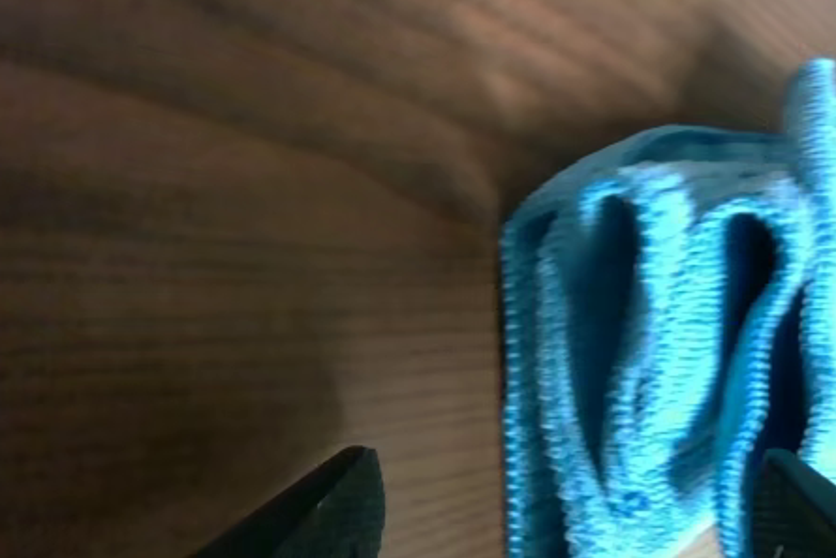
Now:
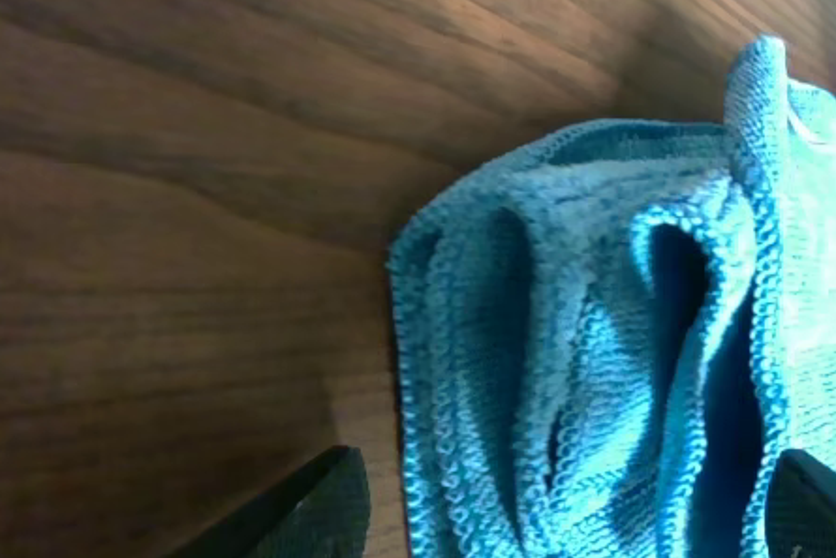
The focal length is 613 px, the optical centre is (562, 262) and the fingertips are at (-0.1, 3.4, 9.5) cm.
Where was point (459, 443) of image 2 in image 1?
[556, 393]
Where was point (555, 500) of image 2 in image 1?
[637, 445]
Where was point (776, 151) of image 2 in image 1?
[830, 157]
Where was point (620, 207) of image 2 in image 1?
[703, 199]
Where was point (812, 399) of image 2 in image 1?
out of view
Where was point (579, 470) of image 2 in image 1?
[657, 422]
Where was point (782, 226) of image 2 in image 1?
[833, 221]
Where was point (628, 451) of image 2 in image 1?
[691, 413]
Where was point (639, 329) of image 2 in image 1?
[714, 303]
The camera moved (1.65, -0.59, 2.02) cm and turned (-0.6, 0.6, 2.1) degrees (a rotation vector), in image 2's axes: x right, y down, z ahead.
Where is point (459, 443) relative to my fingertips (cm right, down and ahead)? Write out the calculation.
Same point in image 1: (556, 393)
Lens distortion: small
With the camera's turn undone = (556, 393) rotated by (0.6, -0.6, -2.1) degrees = (554, 387)
Disparity in x = 554 − 459 = 95 px
Pixels from centre = 554 − 562 = -8 px
Depth = (focal length × move right − pixels from centre × move ahead) / disparity = (613 × 1.65 − (-8) × 2.02) / 95 = (1011.45 − (-16.16)) / 95 = 1027.61 / 95 = 10.8 cm
Right of the camera = (x − centre x) × depth / focal length = (459 − 562) × 10.8 / 613 = -1.8 cm
Down from the camera = (y − centre y) × depth / focal length = (443 − 262) × 10.8 / 613 = 3.2 cm
From the fingertips = (right, down, depth) − fingertips = (-1.8, 3.2, 10.8) − (-0.1, 3.4, 9.5) = (-1.7, -0.2, 1.3) cm
Between the fingers? maybe
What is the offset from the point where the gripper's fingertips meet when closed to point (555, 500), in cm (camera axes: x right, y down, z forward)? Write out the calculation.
Same point in image 1: (637, 445)
Lens distortion: small
With the camera's turn undone = (637, 445) rotated by (0.6, -0.6, -2.1) degrees = (637, 435)
Disparity in x = 637 − 555 = 82 px
Pixels from centre = 637 − 562 = 75 px
Depth = (focal length × move right − pixels from centre × move ahead) / disparity = (613 × 1.65 − 75 × 2.02) / 82 = (1011.45 − 151.5) / 82 = 859.95 / 82 = 10.5 cm
Right of the camera = (x − centre x) × depth / focal length = (555 − 562) × 10.5 / 613 = -0.1 cm
Down from the camera = (y − centre y) × depth / focal length = (500 − 262) × 10.5 / 613 = 4.1 cm
From the fingertips = (right, down, depth) − fingertips = (-0.1, 4.1, 10.5) − (-0.1, 3.4, 9.5) = (0.0, 0.7, 1.0) cm
Between the fingers? maybe
